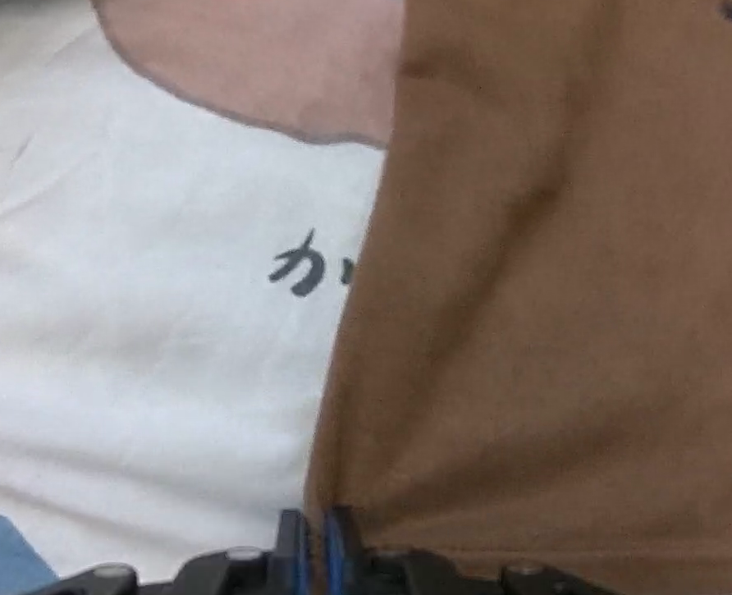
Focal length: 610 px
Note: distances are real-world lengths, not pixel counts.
> How much is the distance from the point at (x=500, y=475) to the point at (x=416, y=2)?
Looks like 14.8 cm.
> Q: distance between the point at (x=339, y=60) and the point at (x=371, y=445)?
About 11.7 cm, straight-line.
> Give me the depth of the point at (x=714, y=110).
Looks like 20.3 cm.
> If you measured straight from the point at (x=714, y=110) to the point at (x=592, y=244) with a ruler, what would you get?
About 9.1 cm apart.
> Depth of the point at (x=339, y=60) from the viewer?
Maybe 18.5 cm.
> Can you tell me whether the point at (x=592, y=244) or the point at (x=371, y=445) is closer to the camera?
The closer one is the point at (x=371, y=445).
